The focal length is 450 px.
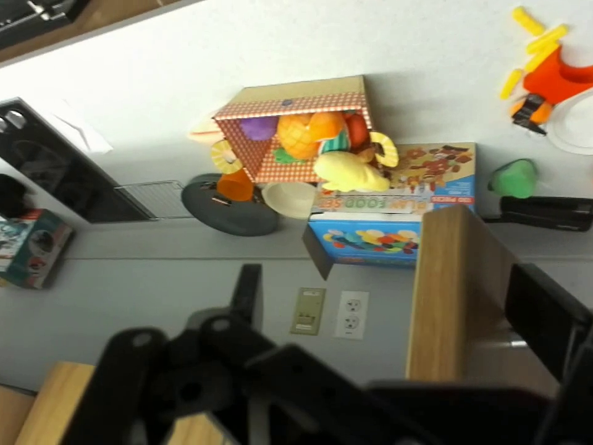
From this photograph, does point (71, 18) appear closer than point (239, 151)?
No

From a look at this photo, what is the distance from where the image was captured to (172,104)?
0.928 metres

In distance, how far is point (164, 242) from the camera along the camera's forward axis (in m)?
1.419

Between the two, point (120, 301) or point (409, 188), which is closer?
point (409, 188)

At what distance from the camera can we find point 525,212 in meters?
0.899

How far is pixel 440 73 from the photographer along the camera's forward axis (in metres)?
0.712

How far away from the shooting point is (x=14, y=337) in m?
1.493

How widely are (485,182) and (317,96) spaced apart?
38.8 cm

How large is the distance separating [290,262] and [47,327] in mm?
863

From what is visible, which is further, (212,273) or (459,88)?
(212,273)

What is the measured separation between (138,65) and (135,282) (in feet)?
2.444

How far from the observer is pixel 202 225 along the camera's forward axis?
1.381 metres

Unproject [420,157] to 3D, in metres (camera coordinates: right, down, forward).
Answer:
(0.230, -0.120, 0.839)

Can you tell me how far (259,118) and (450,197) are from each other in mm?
367

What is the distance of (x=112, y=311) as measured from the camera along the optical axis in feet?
4.476

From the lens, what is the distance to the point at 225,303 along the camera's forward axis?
1197 mm

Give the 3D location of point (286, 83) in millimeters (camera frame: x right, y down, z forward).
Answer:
(-17, -250, 814)

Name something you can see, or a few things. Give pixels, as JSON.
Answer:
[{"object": "wooden door panel", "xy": [440, 296]}]
